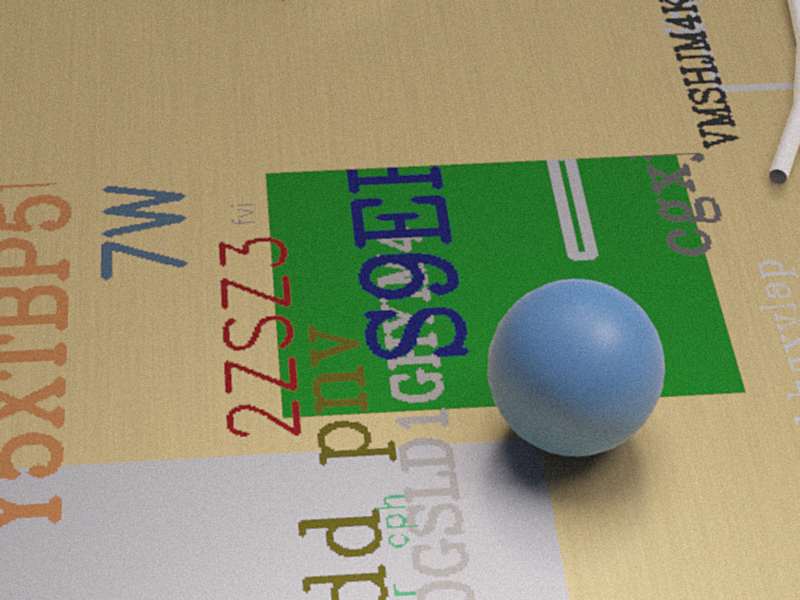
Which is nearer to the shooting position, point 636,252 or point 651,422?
point 651,422

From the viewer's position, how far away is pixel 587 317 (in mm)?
522

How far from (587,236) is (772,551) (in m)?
0.12

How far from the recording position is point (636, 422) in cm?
52.8

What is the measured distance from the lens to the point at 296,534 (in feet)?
1.73

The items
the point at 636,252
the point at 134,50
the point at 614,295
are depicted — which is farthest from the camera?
the point at 134,50

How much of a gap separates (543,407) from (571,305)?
0.082 ft

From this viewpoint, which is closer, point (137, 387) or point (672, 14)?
point (137, 387)

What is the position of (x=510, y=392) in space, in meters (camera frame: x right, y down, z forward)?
(0.026, 0.022, 0.527)

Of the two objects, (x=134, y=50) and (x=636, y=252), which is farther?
(x=134, y=50)

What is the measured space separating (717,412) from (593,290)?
2.14 inches

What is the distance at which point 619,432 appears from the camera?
52.7 centimetres

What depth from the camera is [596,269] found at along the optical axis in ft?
1.96

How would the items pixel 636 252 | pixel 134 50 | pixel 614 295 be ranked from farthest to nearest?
pixel 134 50, pixel 636 252, pixel 614 295

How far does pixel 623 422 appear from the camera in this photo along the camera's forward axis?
1.723 feet

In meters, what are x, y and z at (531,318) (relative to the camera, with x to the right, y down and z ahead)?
(0.031, 0.004, 0.526)

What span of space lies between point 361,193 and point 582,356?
124 millimetres

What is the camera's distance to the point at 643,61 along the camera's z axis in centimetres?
66.9

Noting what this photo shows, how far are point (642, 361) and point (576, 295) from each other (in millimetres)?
22

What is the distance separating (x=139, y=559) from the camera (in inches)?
20.49

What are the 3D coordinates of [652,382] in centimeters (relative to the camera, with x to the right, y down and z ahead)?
(6.0, 2.0, 52.7)

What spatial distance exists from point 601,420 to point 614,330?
0.070 feet

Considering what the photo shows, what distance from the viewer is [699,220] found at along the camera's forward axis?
0.61 metres
